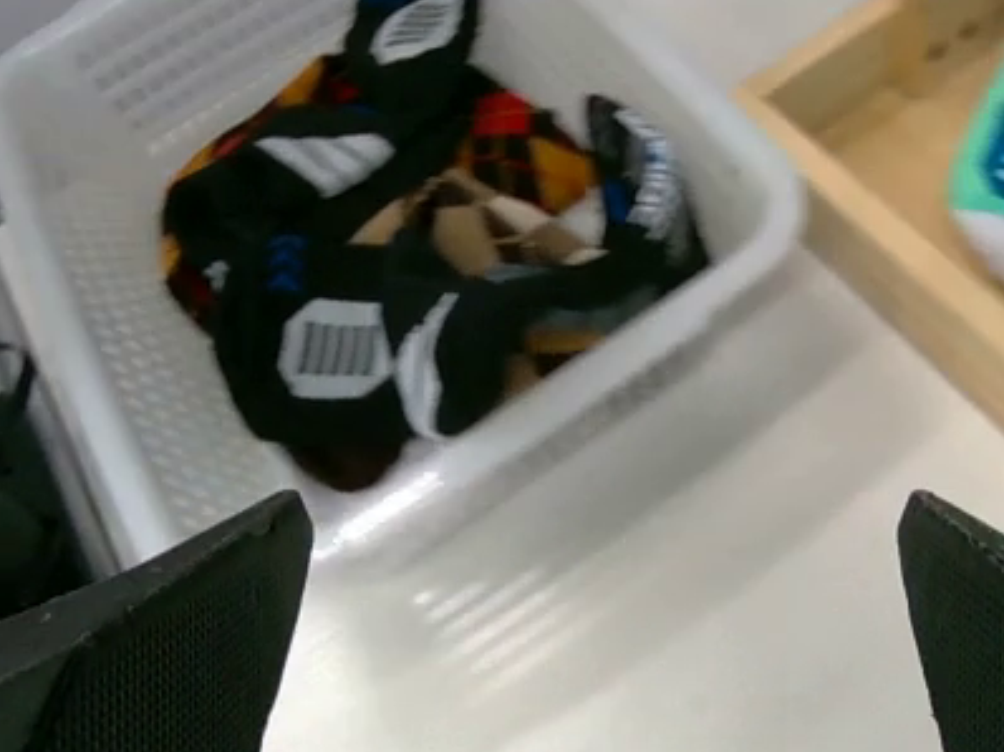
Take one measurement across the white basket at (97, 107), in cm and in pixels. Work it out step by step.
Real size ≈ 26.8 cm
Edges: (64, 398), (639, 24)
Size in pixels = √((639 − 64)² + (398 − 24)²) = 686 px
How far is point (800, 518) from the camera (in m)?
0.403
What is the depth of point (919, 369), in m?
0.426
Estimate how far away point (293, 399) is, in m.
0.421
